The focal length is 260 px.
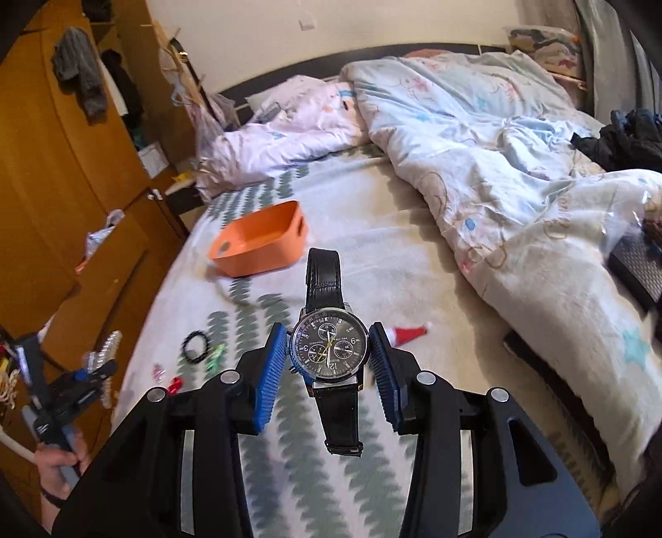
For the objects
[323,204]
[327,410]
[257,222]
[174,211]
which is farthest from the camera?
[174,211]

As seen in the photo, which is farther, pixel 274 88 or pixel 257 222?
pixel 274 88

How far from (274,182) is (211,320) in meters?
0.538

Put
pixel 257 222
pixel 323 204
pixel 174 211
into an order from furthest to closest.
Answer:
pixel 174 211, pixel 323 204, pixel 257 222

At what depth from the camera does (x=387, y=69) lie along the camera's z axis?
0.826 metres

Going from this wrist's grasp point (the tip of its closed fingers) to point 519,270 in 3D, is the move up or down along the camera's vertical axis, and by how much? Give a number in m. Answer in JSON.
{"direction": "up", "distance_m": 0.031}

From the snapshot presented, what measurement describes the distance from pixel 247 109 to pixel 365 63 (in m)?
0.773

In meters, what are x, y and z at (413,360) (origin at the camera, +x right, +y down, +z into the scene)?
(0.032, 0.035, 0.087)

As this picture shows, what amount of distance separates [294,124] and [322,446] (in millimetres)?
1002

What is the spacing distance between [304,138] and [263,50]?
3.164 ft

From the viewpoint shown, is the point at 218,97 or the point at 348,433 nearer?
the point at 348,433

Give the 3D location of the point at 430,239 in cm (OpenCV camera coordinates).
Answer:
(17.8, -4.5, 41.6)

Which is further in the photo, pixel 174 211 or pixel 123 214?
pixel 174 211

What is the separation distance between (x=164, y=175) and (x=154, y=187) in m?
0.171

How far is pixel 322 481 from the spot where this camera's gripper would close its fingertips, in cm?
19.6

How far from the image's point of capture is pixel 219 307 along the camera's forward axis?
1.506ft

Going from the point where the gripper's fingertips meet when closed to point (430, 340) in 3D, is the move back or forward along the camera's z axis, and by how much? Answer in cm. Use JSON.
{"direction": "forward", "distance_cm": 16.1}

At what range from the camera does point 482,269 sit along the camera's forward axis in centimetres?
29.0

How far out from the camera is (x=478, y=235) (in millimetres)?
325

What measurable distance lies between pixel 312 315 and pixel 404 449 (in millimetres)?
206

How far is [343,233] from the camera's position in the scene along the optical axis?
0.501 metres

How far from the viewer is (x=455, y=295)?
12.75 inches

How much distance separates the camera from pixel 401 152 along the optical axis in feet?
1.952

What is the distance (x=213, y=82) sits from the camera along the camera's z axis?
123.5 cm

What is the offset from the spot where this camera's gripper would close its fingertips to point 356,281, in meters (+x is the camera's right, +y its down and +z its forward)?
(0.044, -0.012, 0.264)

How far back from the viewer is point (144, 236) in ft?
3.496

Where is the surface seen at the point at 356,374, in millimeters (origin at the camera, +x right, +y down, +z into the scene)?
(12, 46, 101)
